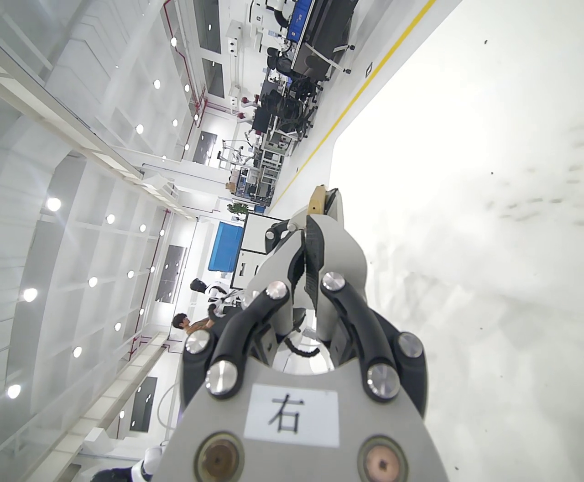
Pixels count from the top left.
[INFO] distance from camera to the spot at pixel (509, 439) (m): 0.151
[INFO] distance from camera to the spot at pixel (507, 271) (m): 0.185
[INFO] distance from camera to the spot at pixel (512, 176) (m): 0.195
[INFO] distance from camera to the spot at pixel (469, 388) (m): 0.196
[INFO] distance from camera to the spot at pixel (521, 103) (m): 0.195
